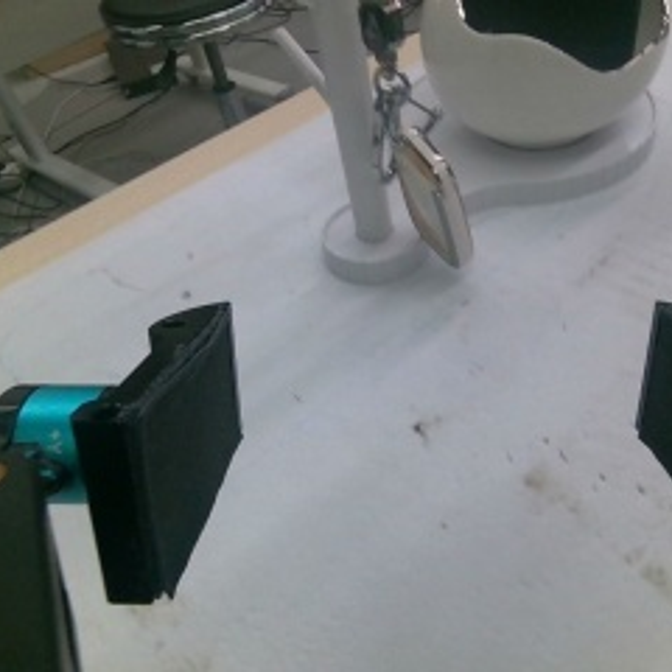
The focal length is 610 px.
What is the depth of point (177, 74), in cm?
195.9
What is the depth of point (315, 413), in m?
0.268
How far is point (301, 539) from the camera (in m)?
0.229
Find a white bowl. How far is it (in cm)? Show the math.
Pixel: (519, 91)
Edges: (429, 74), (653, 74)
Size in the image = 653 - 429 = 224 px
Actual size ≈ 11.7 cm
Depth = focal length · actual size / size in the image = 610 · 11.7 / 224 = 31.9 cm
